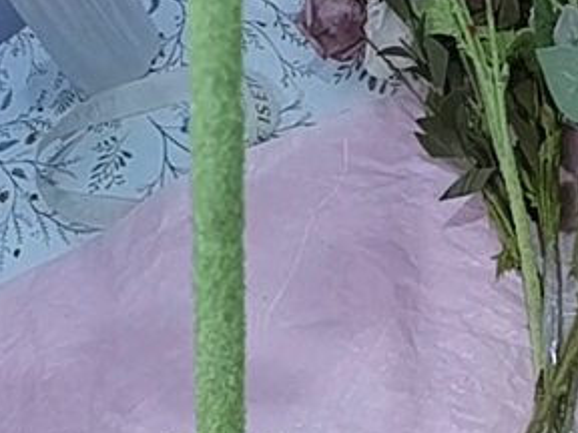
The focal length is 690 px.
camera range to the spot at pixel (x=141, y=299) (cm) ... 37.6
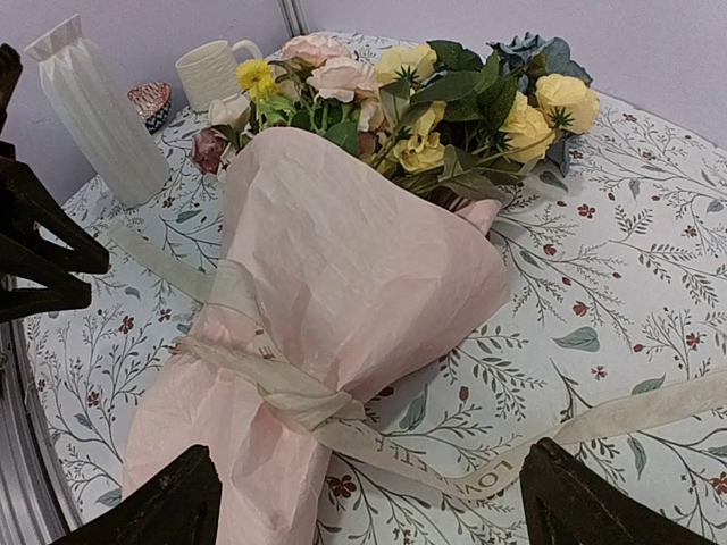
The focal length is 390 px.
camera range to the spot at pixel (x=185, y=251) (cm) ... 35.2
